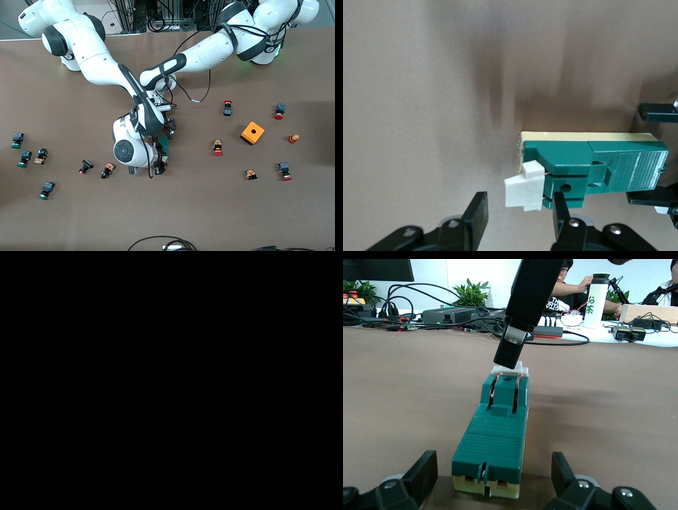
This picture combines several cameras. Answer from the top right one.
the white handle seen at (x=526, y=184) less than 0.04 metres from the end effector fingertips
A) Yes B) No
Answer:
A
